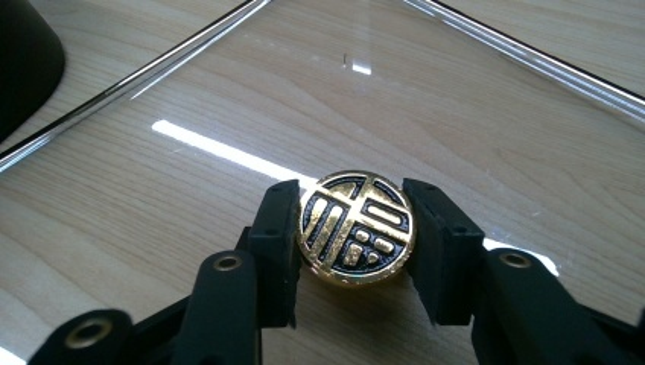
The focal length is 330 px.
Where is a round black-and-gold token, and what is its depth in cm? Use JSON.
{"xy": [355, 227], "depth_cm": 8.6}
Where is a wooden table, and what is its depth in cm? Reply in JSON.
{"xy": [69, 228], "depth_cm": 11.9}
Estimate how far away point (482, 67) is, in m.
0.16
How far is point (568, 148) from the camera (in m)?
0.14
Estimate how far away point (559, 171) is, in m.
0.13
